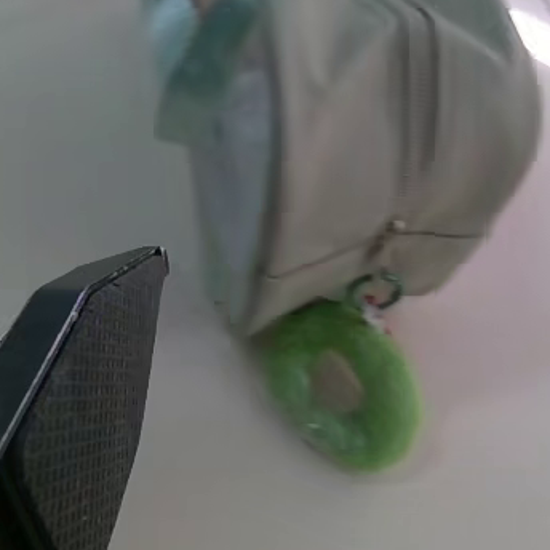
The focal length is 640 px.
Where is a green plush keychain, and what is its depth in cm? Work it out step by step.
Position in the image: (312, 386)
Opposite edges: (299, 430), (390, 339)
Span in pixels = √((390 − 299)² + (430 − 339)²) = 129 px
Physical span ≈ 5.1 cm
Depth = focal length × physical span ÷ span in pixels = 640 × 5.1 ÷ 129 = 25.3 cm
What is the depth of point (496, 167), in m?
0.203
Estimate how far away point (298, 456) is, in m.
0.252
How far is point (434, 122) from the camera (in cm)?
18.8
